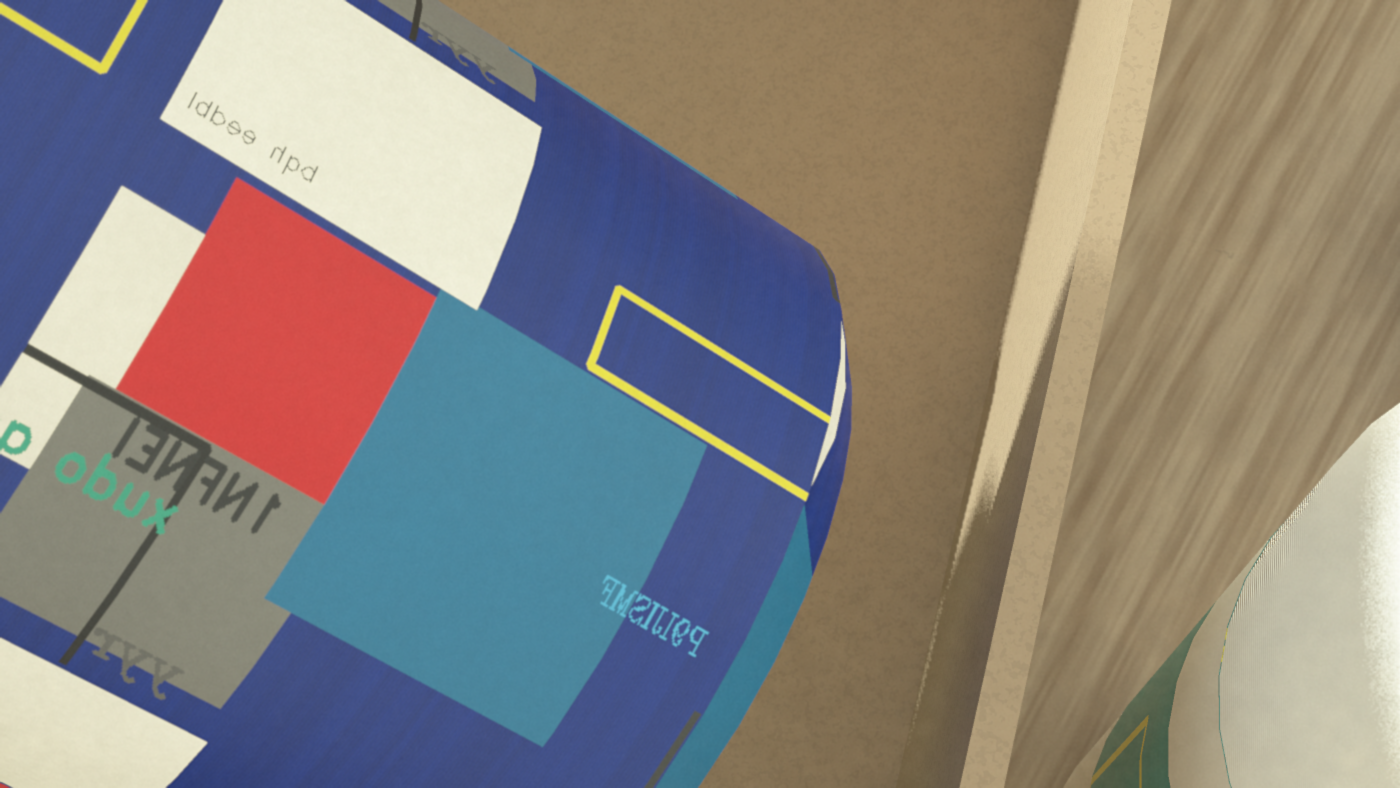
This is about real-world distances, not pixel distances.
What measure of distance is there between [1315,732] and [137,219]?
10.6 cm

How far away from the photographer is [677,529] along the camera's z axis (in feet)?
0.60

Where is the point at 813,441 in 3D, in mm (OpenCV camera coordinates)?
(10, 4, 191)

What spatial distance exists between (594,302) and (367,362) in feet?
0.07

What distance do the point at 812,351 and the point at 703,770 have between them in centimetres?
3.7

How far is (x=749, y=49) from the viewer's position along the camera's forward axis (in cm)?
37.0

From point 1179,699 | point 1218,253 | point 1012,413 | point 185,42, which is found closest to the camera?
point 185,42

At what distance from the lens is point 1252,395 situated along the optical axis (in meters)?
0.35

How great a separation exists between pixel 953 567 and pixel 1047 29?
0.10 meters

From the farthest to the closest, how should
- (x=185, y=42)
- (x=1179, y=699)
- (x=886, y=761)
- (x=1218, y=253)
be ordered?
(x=1218, y=253) > (x=886, y=761) > (x=1179, y=699) > (x=185, y=42)

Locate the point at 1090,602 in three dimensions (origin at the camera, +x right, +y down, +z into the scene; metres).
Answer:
(0.059, 0.032, 0.341)

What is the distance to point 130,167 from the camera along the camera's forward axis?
0.546 ft

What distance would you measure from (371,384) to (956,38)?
0.22 meters

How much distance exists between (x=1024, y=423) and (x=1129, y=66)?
0.131ft

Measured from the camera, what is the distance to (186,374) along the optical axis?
0.550 feet

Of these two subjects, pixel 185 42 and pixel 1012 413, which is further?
pixel 1012 413

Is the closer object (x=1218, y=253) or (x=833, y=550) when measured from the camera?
(x=833, y=550)

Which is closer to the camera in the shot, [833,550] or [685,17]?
[833,550]

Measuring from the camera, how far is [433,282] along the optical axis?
0.18 meters

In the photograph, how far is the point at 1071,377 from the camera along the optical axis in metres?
0.23

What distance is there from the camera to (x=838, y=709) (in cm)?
33.1

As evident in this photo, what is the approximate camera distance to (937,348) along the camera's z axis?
352 mm

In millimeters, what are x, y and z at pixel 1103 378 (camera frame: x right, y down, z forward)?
(64, -2, 354)
